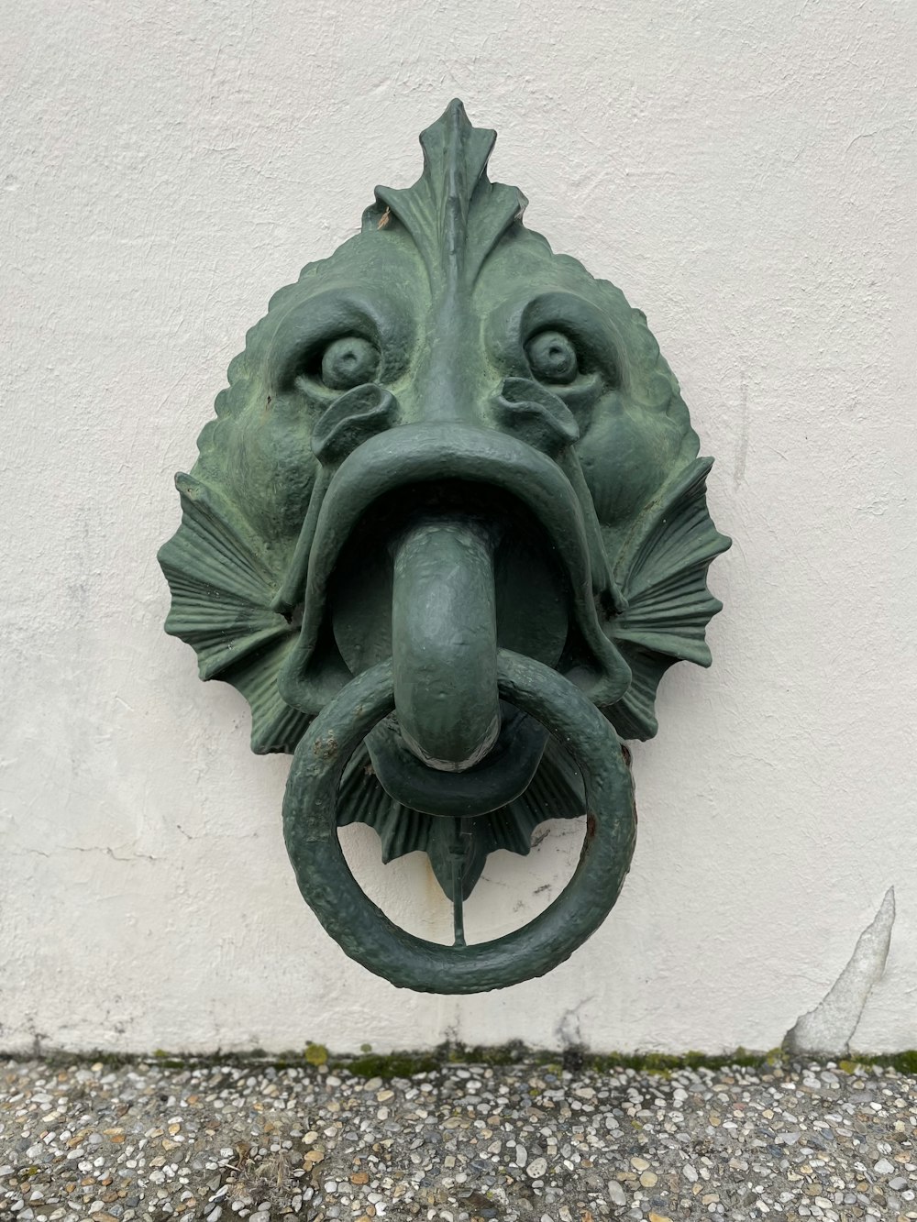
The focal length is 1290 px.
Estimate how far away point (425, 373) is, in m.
0.849
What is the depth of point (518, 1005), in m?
1.100
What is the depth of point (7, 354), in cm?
104.5
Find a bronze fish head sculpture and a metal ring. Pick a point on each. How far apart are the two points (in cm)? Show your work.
Bronze fish head sculpture: at (447, 517), depth: about 81.9 cm
Metal ring: at (482, 956), depth: about 80.6 cm
Gap across the image: about 27.7 cm
Depth gap = 81.9 - 80.6 = 1.3 cm
Distance = sqrt(gap across the image^2 + depth gap^2) = sqrt(27.7^2 + 1.3^2) = 27.7 cm
